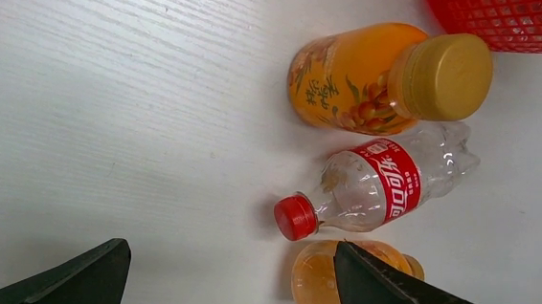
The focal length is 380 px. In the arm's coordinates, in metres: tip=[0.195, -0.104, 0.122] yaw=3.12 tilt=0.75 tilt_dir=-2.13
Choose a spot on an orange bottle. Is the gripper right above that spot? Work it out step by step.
Orange bottle: pixel (377, 78)
Spot straight below the gripper: (163, 191)
Error right in the image: about 0.095 m
Error up in the image: about 0.069 m
Image right, in the arm's axes = (cos(yaw), sin(yaw)) = (cos(3.12), sin(3.12)) = (-1.000, 0.022)
Image up, in the arm's axes = (-sin(yaw), cos(yaw)) = (-0.022, -1.000)
Move = error right * image right + error up * image up = 0.095 * (-1.000, 0.022) + 0.069 * (-0.022, -1.000) = (-0.097, -0.067) m
Goal = tip + move = (0.195, -0.104) + (-0.097, -0.067) = (0.098, -0.171) m
Distance to move = sqrt((-0.097)^2 + (-0.067)^2) = 0.118 m
Lined up (within 0.02 m)? 0.118 >= 0.02, so no
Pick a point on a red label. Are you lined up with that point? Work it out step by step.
Red label: pixel (396, 169)
Spot straight below the gripper: (163, 191)
Error right in the image: about 0.143 m
Error up in the image: about 0.014 m
Image right, in the arm's axes = (cos(yaw), sin(yaw)) = (cos(3.12), sin(3.12)) = (-1.000, 0.022)
Image up, in the arm's axes = (-sin(yaw), cos(yaw)) = (-0.022, -1.000)
Move = error right * image right + error up * image up = 0.143 * (-1.000, 0.022) + 0.014 * (-0.022, -1.000) = (-0.143, -0.011) m
Goal = tip + move = (0.195, -0.104) + (-0.143, -0.011) = (0.052, -0.115) m
Distance to move = sqrt((-0.143)^2 + (-0.011)^2) = 0.143 m
Lined up (within 0.02 m)? 0.143 >= 0.02, so no
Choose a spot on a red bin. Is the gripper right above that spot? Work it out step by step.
Red bin: pixel (509, 9)
Spot straight below the gripper: (163, 191)
Error right in the image: about 0.217 m
Error up in the image: about 0.118 m
Image right, in the arm's axes = (cos(yaw), sin(yaw)) = (cos(3.12), sin(3.12)) = (-1.000, 0.022)
Image up, in the arm's axes = (-sin(yaw), cos(yaw)) = (-0.022, -1.000)
Move = error right * image right + error up * image up = 0.217 * (-1.000, 0.022) + 0.118 * (-0.022, -1.000) = (-0.220, -0.113) m
Goal = tip + move = (0.195, -0.104) + (-0.220, -0.113) = (-0.025, -0.217) m
Distance to move = sqrt((-0.220)^2 + (-0.113)^2) = 0.247 m
Lined up (within 0.02 m)? 0.247 >= 0.02, so no
